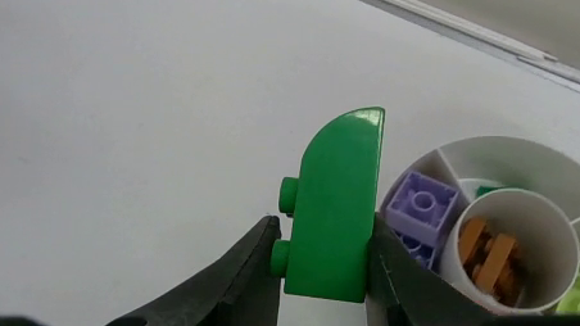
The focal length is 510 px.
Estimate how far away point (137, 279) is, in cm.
37.3
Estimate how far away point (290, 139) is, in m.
0.413
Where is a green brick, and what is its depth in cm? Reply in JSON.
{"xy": [332, 208], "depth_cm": 12.1}
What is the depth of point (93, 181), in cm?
40.7
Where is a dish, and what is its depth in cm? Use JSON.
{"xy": [525, 163], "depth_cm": 30.5}
